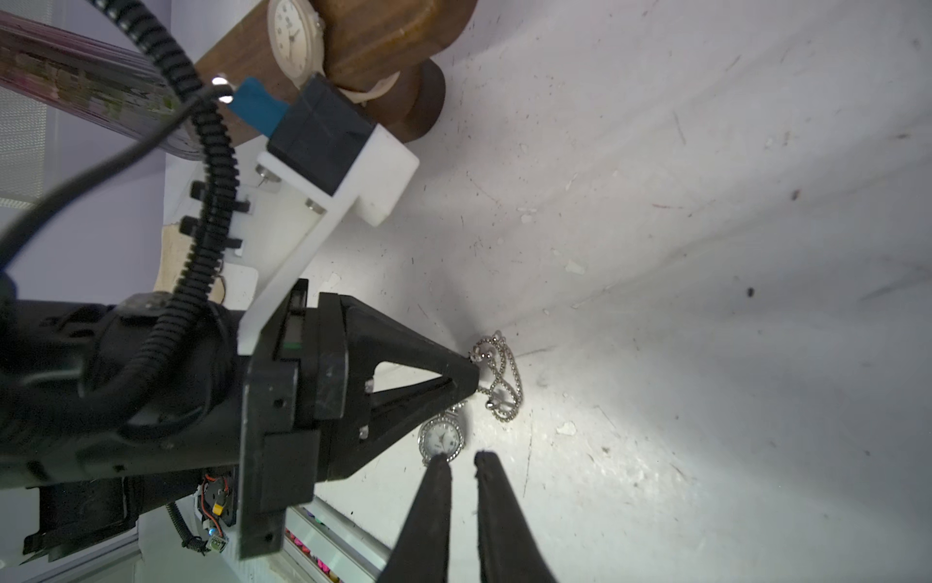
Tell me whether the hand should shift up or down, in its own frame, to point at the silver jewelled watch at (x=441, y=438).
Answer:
Down.
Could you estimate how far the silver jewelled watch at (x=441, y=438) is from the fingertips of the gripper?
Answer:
Approximately 11.6 centimetres.
